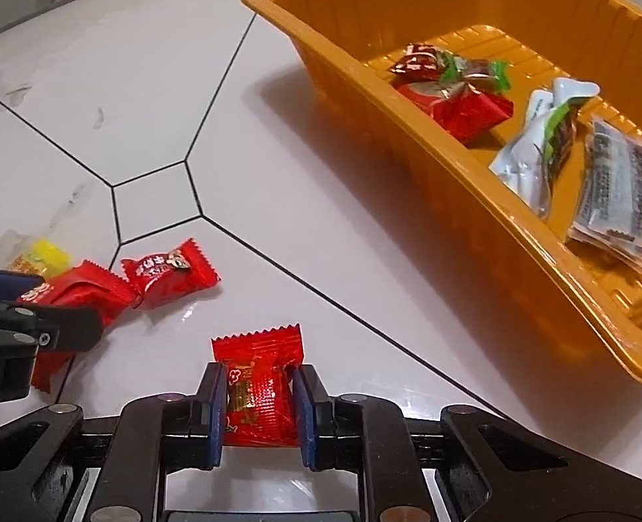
In this image, the depth of the spot at pixel x=281, y=206 is roughly 24.4 centimetres.
Seen from the camera, the spot at pixel x=496, y=270 lies at a depth of 20.7 centimetres.
Along the camera's viewing axis, the spot at pixel x=544, y=310 is 18.3 centimetres out.
The estimated distance from the spot at pixel x=534, y=232 to the spot at pixel x=496, y=270 is 6.7 centimetres.
